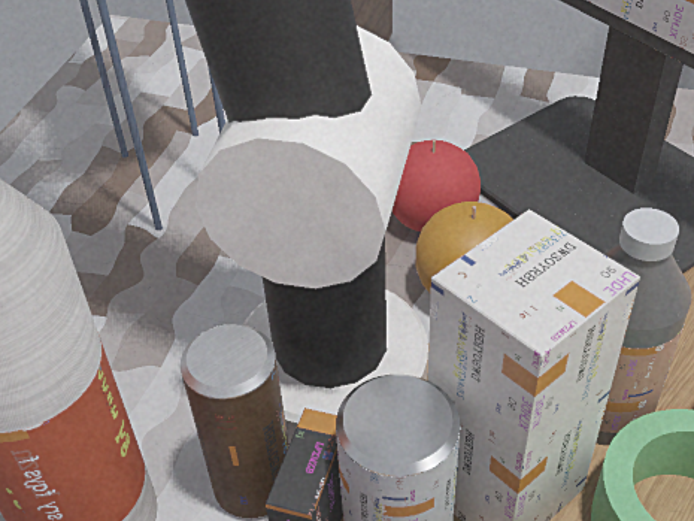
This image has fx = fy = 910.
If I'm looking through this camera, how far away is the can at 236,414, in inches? 19.6 inches
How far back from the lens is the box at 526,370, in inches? 17.0 inches
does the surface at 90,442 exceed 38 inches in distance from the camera No
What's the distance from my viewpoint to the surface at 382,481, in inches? 18.4 inches
